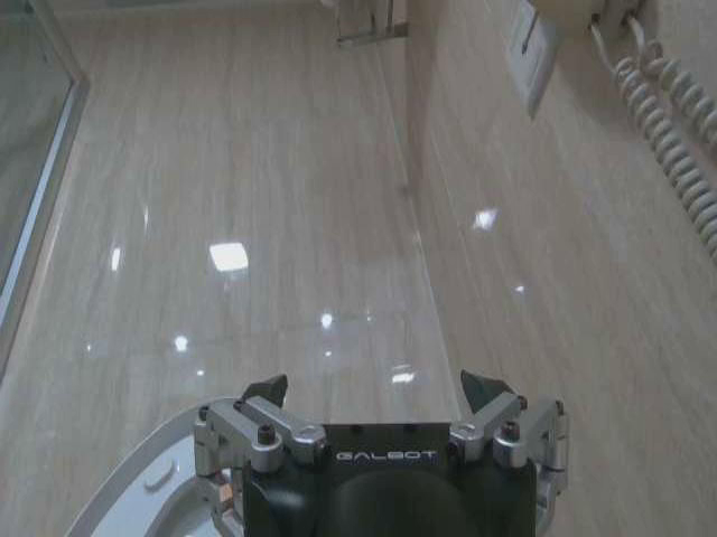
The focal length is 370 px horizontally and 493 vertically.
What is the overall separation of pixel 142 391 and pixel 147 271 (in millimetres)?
242

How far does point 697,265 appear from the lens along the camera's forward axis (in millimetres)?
273

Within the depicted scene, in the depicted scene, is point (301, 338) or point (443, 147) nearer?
point (443, 147)

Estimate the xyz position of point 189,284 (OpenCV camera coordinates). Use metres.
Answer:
(-0.451, 0.013, 0.924)

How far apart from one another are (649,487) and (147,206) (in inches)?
45.11

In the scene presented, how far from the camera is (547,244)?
0.457 m

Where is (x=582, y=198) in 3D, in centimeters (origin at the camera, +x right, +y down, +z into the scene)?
(23.5, -6.5, 38.8)

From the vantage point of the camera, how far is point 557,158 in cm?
42.3

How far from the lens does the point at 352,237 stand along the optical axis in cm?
100.3

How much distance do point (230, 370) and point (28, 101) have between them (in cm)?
91.0

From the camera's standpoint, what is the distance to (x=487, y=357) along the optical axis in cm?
66.4

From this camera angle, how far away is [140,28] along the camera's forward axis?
1298 millimetres

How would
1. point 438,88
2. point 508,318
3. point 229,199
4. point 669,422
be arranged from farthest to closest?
point 229,199
point 438,88
point 508,318
point 669,422

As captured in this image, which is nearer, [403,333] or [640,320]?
[640,320]

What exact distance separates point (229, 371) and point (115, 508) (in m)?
0.375

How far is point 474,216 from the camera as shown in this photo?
663 mm

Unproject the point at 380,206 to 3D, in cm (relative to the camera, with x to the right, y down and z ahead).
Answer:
(4.6, -15.6, 104.7)

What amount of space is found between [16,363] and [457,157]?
1057mm

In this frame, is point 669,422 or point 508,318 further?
point 508,318

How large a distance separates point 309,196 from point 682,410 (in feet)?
2.952

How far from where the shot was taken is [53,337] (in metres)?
0.853

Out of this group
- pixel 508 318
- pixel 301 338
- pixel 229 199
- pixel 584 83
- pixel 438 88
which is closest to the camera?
pixel 584 83

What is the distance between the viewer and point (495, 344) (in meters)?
0.624
